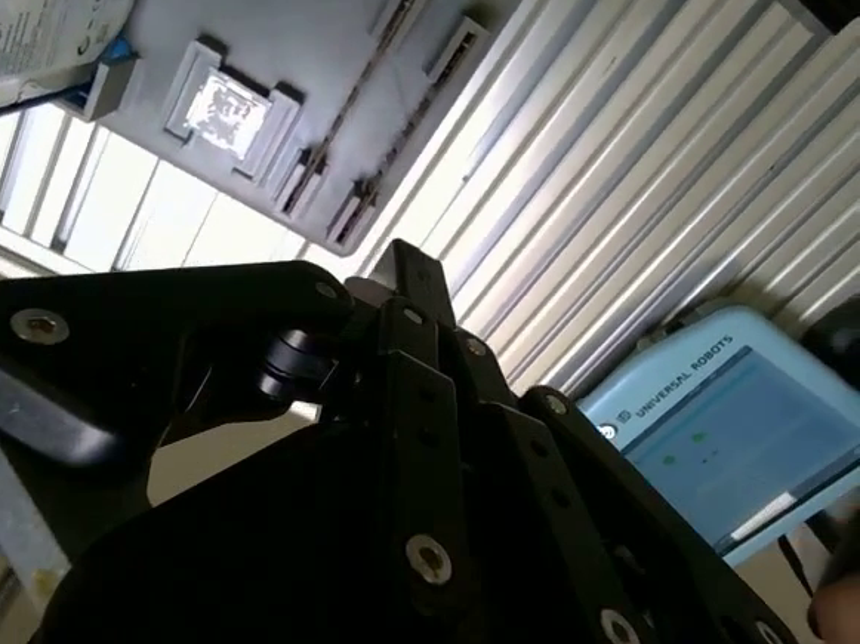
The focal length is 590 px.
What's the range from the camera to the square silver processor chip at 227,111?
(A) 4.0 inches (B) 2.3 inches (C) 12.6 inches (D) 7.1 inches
C
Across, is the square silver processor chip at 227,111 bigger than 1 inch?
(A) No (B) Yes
B
